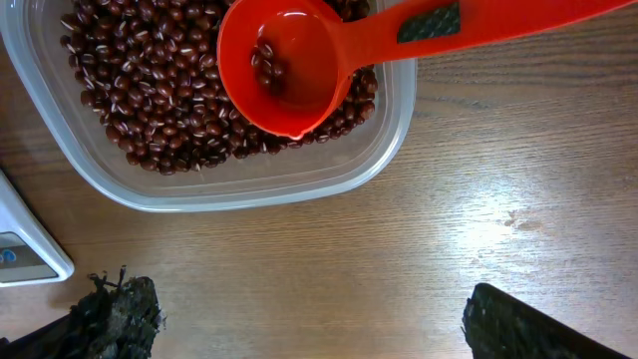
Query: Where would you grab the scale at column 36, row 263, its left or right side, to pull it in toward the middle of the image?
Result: right
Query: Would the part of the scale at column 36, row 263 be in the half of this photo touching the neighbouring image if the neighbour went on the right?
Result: no
